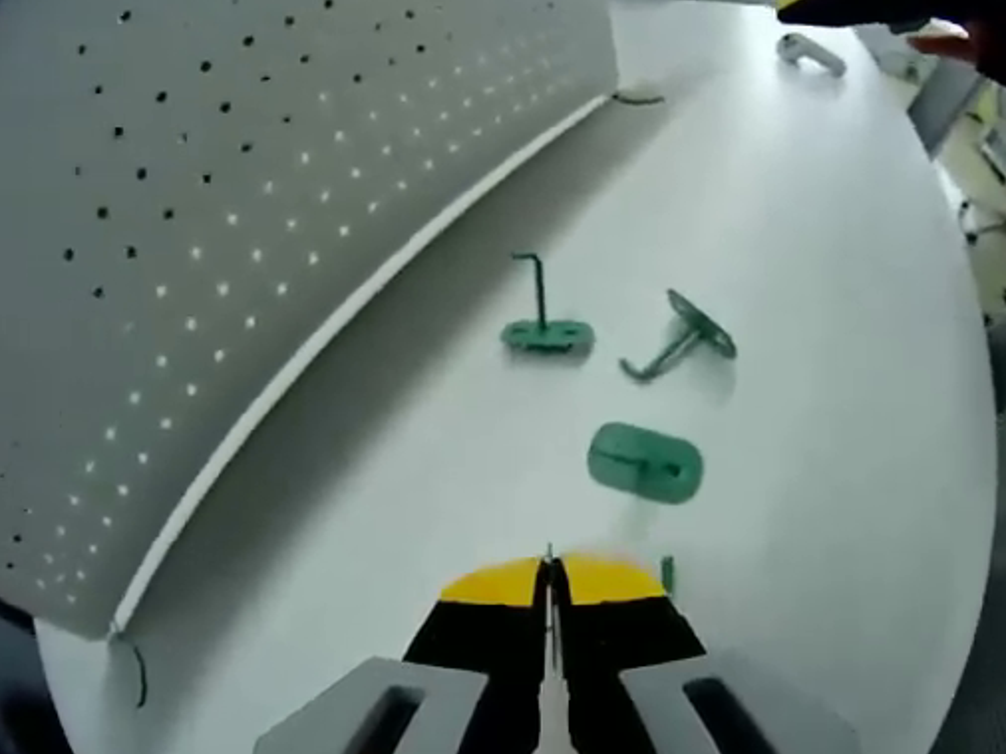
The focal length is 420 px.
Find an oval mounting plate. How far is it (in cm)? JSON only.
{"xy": [647, 462], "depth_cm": 15.5}
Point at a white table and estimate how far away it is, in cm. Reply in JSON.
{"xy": [836, 271], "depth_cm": 20.2}
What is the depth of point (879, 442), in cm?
14.1
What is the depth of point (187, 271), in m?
0.149
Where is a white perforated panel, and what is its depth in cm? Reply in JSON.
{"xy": [201, 174], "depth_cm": 13.7}
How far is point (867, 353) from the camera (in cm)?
16.7
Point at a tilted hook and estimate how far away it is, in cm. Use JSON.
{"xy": [680, 337], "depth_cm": 19.3}
